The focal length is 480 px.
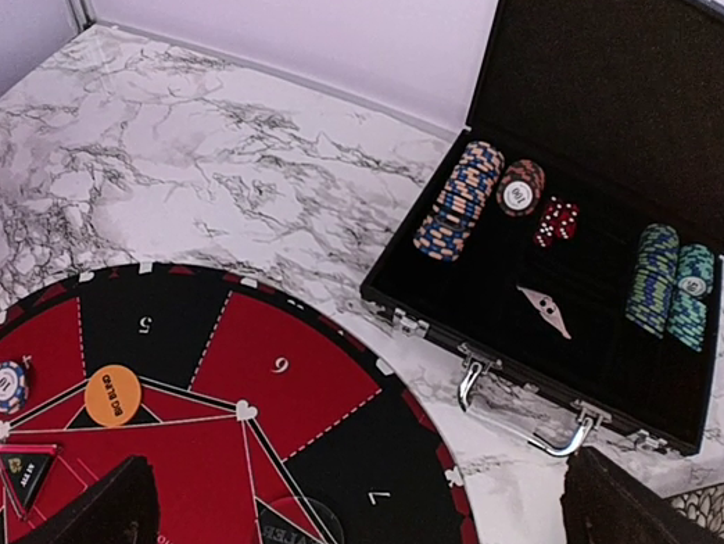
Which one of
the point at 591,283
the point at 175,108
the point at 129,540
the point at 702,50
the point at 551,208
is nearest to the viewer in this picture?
the point at 129,540

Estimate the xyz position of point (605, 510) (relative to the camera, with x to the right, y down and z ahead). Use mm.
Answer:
(47, 47, 78)

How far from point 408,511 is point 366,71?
0.431 meters

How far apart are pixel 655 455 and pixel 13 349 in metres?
0.542

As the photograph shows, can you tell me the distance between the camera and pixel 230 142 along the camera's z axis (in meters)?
0.467

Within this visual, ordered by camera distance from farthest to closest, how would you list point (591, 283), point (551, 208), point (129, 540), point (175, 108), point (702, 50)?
point (175, 108)
point (551, 208)
point (591, 283)
point (702, 50)
point (129, 540)

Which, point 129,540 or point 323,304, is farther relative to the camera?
point 323,304

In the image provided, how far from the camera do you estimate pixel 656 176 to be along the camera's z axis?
375 millimetres

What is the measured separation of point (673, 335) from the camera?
34.3 cm

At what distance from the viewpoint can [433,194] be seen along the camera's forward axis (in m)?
0.400

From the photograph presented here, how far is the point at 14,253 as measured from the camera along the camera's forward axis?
1.264 ft

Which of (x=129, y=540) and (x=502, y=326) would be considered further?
(x=502, y=326)

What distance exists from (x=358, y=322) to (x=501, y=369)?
0.115m

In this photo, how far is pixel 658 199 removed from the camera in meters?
0.389

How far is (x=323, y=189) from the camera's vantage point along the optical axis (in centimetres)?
43.9

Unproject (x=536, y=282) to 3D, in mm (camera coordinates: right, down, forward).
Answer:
(147, 10, 388)

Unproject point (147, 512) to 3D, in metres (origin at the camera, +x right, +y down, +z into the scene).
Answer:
(-0.047, 0.053, 0.089)

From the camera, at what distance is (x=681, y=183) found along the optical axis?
0.365 metres

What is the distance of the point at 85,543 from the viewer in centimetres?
6.4

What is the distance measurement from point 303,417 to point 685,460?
1.035ft

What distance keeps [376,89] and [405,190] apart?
147mm

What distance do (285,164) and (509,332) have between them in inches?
10.25

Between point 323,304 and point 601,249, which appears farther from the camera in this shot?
point 601,249
